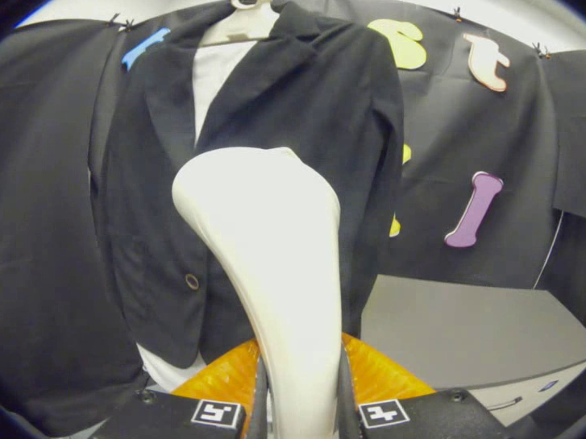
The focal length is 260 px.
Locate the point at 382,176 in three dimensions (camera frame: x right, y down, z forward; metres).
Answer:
(0.099, -0.057, 0.275)

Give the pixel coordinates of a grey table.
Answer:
(469,325)

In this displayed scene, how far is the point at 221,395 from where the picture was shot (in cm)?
7.3

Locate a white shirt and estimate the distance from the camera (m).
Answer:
(211, 72), 0.273 m

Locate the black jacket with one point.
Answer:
[284, 100]

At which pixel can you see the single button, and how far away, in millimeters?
[192, 281], 286 millimeters

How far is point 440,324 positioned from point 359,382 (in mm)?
337

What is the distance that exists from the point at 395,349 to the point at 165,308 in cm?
30.9

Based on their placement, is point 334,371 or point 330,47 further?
point 330,47

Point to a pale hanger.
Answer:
(243, 23)

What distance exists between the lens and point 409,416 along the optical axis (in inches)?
1.94

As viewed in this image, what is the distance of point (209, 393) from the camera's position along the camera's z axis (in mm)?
73

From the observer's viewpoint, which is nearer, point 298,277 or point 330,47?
point 298,277

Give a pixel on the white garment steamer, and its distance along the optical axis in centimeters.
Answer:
(268, 261), 11.5 centimeters

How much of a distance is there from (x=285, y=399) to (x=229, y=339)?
9.59 inches

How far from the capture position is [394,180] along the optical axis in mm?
287

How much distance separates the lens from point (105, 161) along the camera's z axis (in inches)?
11.93

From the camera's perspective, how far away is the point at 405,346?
27.3cm

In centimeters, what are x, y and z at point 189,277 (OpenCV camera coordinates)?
(-12.5, 7.8, 28.6)

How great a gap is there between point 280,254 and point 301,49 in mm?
259

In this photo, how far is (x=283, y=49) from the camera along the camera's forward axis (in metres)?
0.222

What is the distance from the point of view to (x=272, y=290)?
4.39 inches

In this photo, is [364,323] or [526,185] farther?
[526,185]
